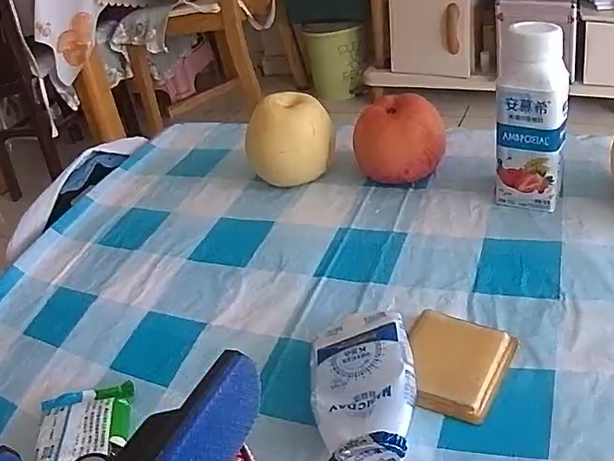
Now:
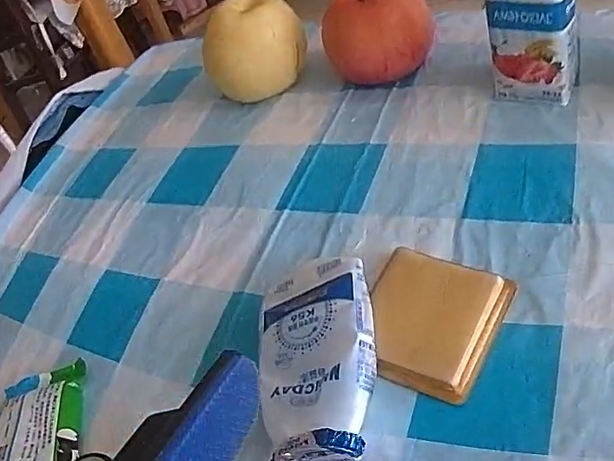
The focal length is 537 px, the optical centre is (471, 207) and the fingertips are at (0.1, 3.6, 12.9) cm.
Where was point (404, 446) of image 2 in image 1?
[435, 454]
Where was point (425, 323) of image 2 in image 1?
[450, 364]
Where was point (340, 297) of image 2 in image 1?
[387, 339]
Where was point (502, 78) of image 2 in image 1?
[503, 187]
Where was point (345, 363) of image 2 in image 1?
[394, 385]
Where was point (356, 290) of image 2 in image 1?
[399, 335]
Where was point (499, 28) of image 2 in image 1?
[506, 146]
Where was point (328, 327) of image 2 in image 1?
[379, 360]
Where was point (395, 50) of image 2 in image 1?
[416, 157]
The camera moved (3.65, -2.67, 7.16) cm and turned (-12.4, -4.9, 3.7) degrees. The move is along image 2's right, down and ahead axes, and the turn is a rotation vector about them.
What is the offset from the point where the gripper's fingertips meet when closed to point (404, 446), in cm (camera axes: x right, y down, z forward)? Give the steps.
Match in image 1: (435, 454)
Lens distortion: large, but it has little effect on this depth
Without the rotation = (435, 454) rotated by (12.4, 4.9, -3.7) degrees = (493, 324)
Shift in y = 324 - 446 = -122 px
Pixels from centre = 324 - 207 = 117 px
Depth = (focal length * move down - pixels from centre * move ahead) / shift = (537 * (-2.67) - 117 * 7.16) / (-122) = (-1433.79 - 837.72) / (-122) = -2271.51 / (-122) = 18.6 cm
Right of the camera: about -2.5 cm
Down from the camera: about 9.0 cm
Offset = (right, down, depth) - fingertips = (-2.5, 9.0, 18.6) - (0.1, 3.6, 12.9) = (-2.6, 5.4, 5.7) cm
Would closing now pinch that exact spot? no
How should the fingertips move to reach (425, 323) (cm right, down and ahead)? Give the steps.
Match in image 1: (450, 364)
Lens distortion: small
Without the rotation = (450, 364) rotated by (12.4, 4.9, -3.7) degrees = (502, 243)
Shift in y = 243 - 323 = -80 px
Pixels from centre = 243 - 207 = 36 px
Depth = (focal length * move down - pixels from centre * move ahead) / shift = (537 * (-2.67) - 36 * 7.16) / (-80) = (-1433.79 - 257.76) / (-80) = -1691.55 / (-80) = 21.1 cm
Right of the camera = (x - centre x) * depth / focal length = (425 - 471) * 21.1 / 537 = -1.8 cm
Down from the camera = (y - centre y) * depth / focal length = (323 - 207) * 21.1 / 537 = 4.6 cm
Offset = (right, down, depth) - fingertips = (-1.8, 4.6, 21.1) - (0.1, 3.6, 12.9) = (-1.9, 1.0, 8.2) cm
Would closing now pinch that exact spot? no
